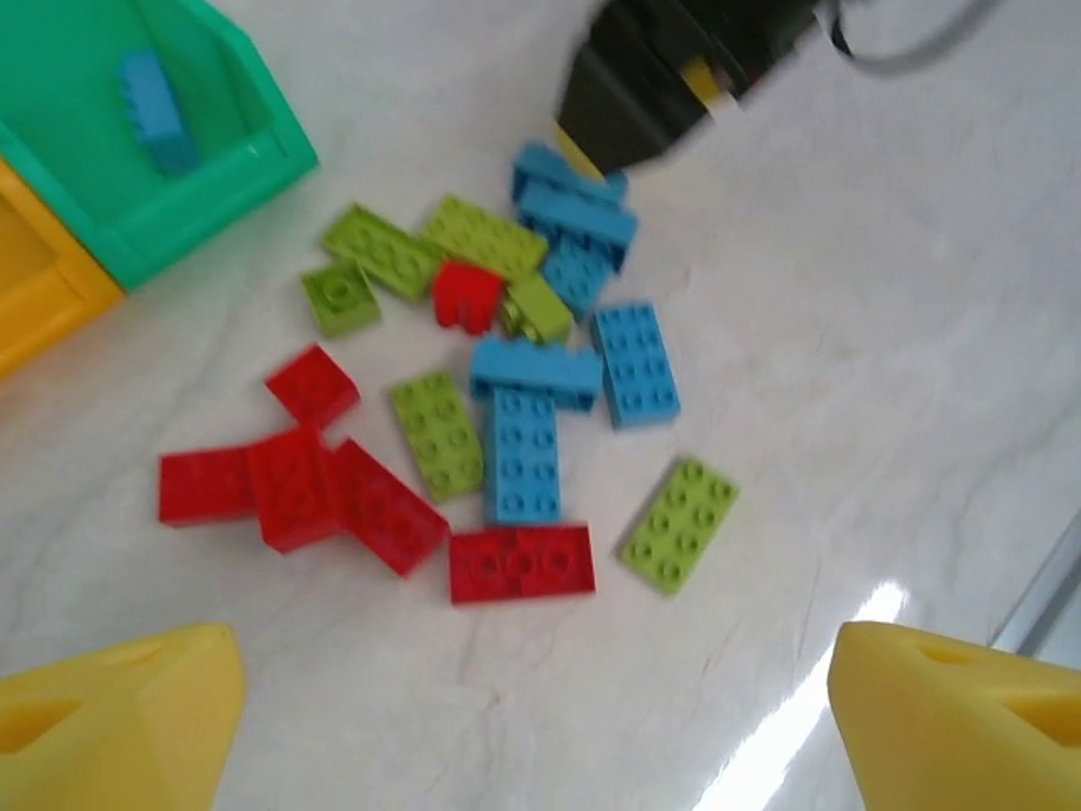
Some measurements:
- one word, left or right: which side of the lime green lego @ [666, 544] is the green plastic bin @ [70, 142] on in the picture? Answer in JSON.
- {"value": "left"}
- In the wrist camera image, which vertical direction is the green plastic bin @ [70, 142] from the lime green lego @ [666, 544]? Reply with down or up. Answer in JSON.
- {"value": "up"}
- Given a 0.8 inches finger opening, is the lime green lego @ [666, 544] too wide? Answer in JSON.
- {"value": true}
